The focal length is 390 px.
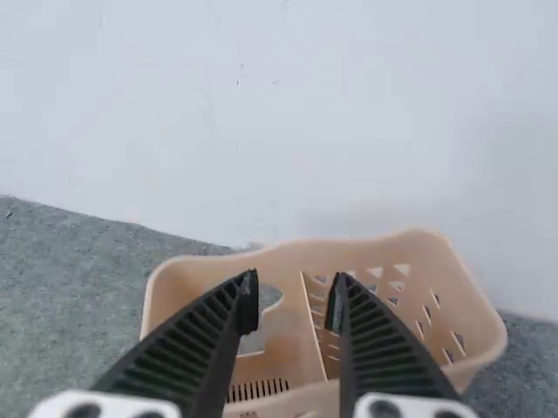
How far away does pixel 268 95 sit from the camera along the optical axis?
0.259 meters

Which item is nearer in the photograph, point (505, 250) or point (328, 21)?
point (328, 21)

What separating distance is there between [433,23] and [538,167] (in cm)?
11.3

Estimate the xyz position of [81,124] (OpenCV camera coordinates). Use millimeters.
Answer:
(-163, -69, 335)

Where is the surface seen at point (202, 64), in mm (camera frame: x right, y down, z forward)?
(-47, -91, 255)

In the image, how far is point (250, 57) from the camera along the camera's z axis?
9.54 inches

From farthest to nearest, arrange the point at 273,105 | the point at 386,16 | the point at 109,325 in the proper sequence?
1. the point at 109,325
2. the point at 273,105
3. the point at 386,16

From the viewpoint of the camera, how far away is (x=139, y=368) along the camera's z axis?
8.2 cm

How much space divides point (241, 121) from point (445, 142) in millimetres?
137

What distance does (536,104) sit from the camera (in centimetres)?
21.3

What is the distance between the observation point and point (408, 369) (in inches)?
3.34

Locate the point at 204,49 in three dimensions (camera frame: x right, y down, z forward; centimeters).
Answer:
(-4.4, -9.8, 24.8)

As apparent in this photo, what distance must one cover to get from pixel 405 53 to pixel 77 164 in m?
0.310

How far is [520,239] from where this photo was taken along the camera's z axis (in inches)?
11.31

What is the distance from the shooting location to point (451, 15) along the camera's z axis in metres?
0.195

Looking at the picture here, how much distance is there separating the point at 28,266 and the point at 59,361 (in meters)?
0.121

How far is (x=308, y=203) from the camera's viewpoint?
32.7 cm

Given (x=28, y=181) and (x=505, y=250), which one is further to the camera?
(x=28, y=181)

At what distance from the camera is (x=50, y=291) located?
14.52 inches

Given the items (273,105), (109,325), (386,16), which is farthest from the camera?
(109,325)

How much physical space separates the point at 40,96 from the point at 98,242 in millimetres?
152

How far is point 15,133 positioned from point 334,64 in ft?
1.010

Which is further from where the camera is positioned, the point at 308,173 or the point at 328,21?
the point at 308,173
